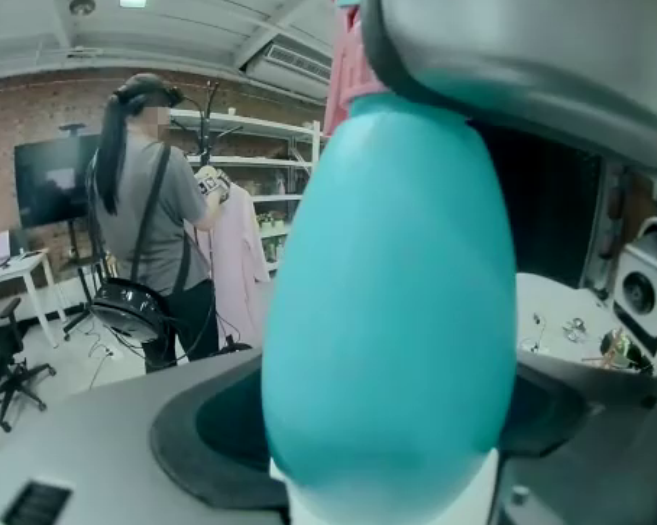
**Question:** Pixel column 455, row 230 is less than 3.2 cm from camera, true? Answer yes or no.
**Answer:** No

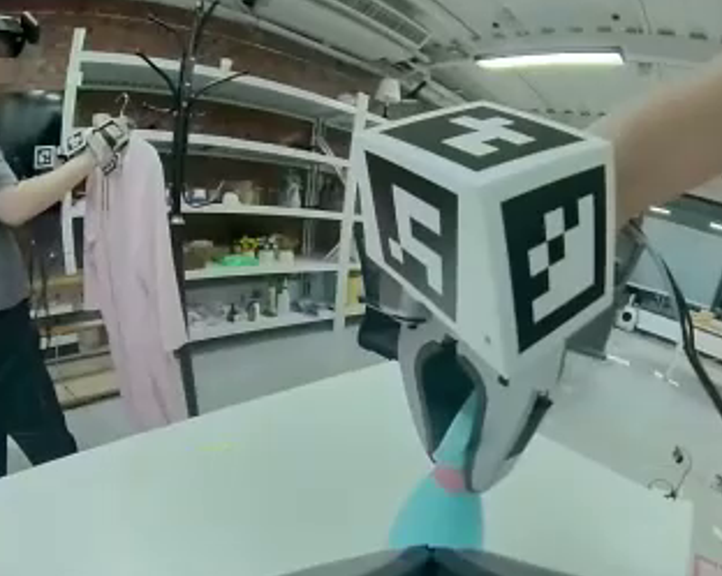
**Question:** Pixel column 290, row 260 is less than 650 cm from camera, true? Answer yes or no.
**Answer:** Yes

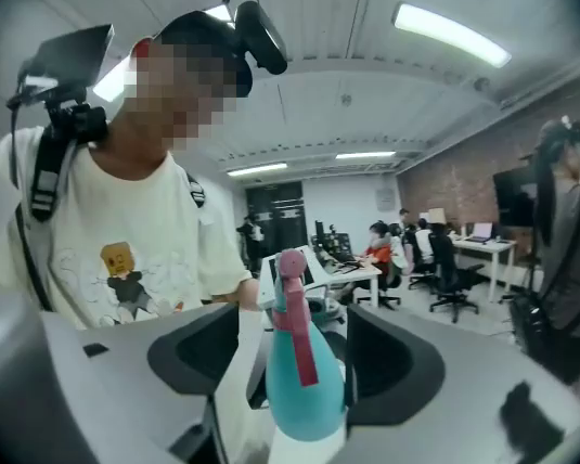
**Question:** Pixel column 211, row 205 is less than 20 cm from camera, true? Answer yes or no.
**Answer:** No

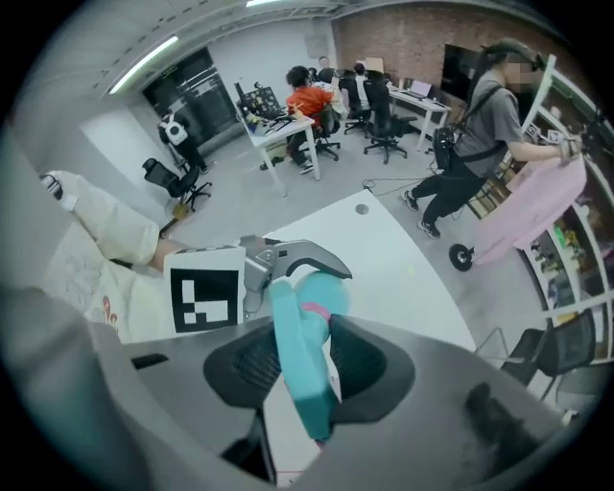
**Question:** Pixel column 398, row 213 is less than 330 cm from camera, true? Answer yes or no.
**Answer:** Yes

